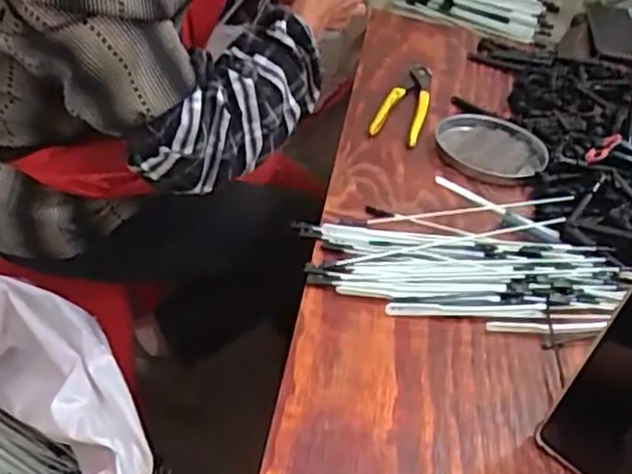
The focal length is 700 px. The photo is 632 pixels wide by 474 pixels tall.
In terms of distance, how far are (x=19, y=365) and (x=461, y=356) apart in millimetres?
594

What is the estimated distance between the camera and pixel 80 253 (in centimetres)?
87.5

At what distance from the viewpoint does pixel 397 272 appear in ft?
2.040

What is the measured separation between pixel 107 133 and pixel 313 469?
388mm

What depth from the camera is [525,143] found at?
0.843 metres

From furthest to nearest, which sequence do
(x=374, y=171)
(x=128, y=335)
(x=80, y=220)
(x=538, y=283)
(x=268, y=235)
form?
1. (x=128, y=335)
2. (x=268, y=235)
3. (x=80, y=220)
4. (x=374, y=171)
5. (x=538, y=283)

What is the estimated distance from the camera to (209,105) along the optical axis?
673 mm

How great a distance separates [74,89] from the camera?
651 mm

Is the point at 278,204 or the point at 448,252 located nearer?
the point at 448,252

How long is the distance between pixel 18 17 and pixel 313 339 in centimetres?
37.0

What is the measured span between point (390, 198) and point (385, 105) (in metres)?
0.190

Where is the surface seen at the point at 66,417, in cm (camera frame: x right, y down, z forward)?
(-27.6, 20.0, 78.8)

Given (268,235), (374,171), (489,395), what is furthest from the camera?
(268,235)

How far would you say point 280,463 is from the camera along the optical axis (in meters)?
0.465

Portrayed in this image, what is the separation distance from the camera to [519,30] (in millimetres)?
1217

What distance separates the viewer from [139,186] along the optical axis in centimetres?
83.2

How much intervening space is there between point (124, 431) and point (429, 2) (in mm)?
823

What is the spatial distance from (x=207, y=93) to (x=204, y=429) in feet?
2.385

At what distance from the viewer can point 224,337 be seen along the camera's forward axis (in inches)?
42.77

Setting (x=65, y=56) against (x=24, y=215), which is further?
(x=24, y=215)

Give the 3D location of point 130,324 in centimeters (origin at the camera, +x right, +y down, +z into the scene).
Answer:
(-28.9, 13.6, 110.4)

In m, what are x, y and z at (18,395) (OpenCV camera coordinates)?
(-0.367, 0.196, 0.879)

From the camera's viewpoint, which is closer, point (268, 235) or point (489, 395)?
point (489, 395)
